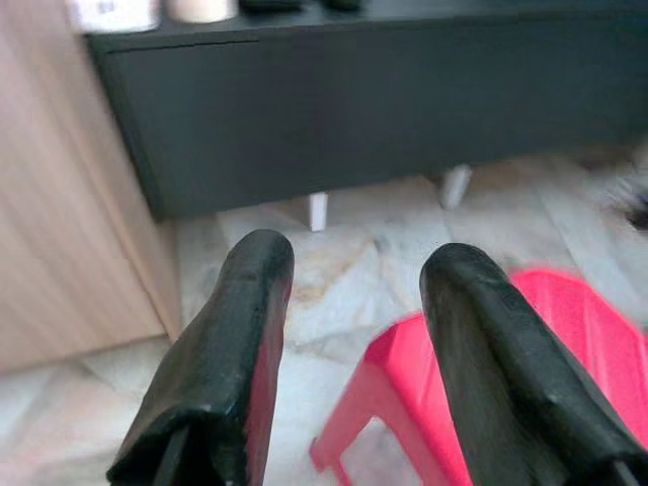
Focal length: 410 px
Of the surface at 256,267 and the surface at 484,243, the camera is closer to the surface at 256,267.
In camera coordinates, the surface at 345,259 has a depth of 102.0 cm.
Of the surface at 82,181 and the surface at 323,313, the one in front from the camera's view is the surface at 82,181.
